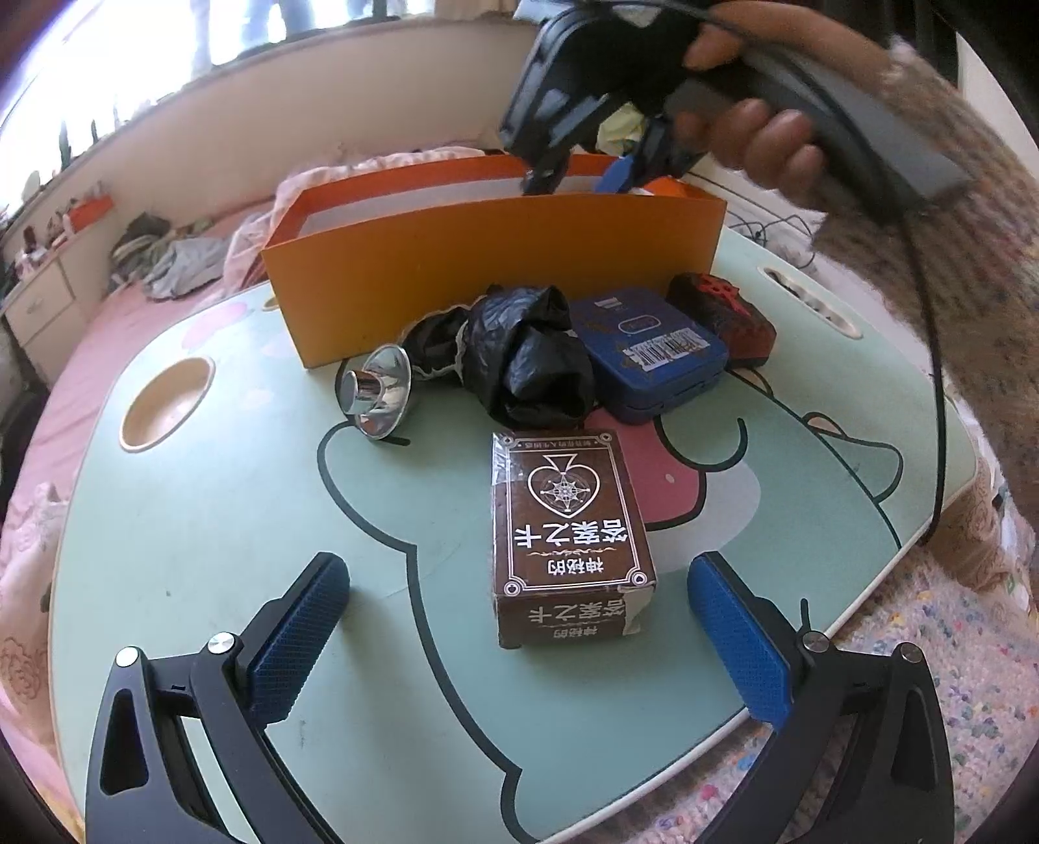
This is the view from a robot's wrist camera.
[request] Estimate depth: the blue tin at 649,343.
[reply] 6.1 inches
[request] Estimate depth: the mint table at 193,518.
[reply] 4.8 inches
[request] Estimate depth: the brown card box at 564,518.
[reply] 3.9 inches
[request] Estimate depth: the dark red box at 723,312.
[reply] 6.6 inches
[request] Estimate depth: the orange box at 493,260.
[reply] 6.5 inches
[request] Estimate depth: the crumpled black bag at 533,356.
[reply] 4.8 inches
